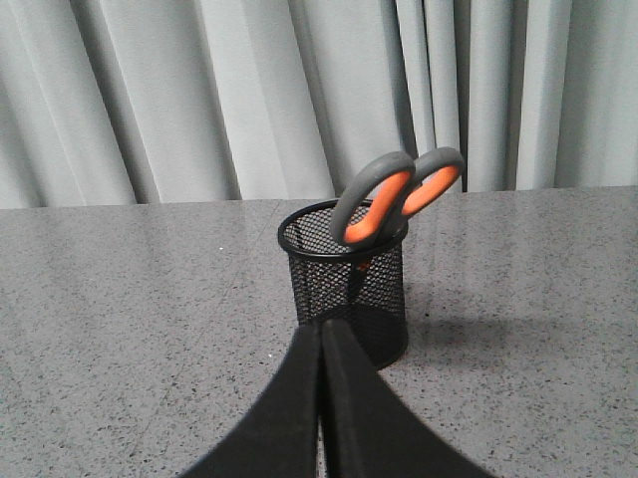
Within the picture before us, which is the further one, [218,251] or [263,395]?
[218,251]

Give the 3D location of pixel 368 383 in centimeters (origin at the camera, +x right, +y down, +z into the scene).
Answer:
(0.8, 2.7, 8.4)

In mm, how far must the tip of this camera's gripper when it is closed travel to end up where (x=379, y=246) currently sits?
181

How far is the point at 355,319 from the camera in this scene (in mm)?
315

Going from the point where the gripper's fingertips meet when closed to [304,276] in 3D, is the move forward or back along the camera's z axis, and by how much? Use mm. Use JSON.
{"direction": "forward", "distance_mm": 188}

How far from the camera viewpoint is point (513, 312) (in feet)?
1.24

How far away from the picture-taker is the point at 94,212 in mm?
665

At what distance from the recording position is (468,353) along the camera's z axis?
34.1 cm

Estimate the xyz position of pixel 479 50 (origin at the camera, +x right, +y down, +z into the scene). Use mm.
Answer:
(171, -195, 536)

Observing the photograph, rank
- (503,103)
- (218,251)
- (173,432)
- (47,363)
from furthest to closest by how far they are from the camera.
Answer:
1. (503,103)
2. (218,251)
3. (47,363)
4. (173,432)

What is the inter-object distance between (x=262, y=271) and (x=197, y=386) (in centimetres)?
15.4

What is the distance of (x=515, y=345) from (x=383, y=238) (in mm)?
132

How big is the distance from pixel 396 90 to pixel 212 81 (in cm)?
23.9

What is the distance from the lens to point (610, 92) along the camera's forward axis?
1.808 feet

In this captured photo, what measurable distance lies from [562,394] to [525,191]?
326mm

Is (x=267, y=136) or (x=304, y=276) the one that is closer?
(x=304, y=276)

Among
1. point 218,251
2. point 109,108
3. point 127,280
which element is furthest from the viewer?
point 109,108

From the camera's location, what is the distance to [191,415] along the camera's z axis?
1.037ft

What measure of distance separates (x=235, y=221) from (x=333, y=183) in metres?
0.15

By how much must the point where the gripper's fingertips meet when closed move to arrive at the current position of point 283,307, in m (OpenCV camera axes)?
(-0.034, 0.035, 0.299)

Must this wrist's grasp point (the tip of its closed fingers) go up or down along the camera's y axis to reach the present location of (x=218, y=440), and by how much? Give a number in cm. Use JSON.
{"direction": "down", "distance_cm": 9.6}

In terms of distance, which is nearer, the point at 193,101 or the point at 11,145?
the point at 193,101

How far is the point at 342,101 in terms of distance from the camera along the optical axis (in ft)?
2.00

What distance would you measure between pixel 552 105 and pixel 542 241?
0.594ft

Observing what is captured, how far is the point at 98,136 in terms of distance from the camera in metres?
0.66

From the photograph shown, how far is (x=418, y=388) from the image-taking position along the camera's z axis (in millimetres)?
316

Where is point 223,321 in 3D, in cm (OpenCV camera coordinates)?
(-8.2, 7.7, 40.7)
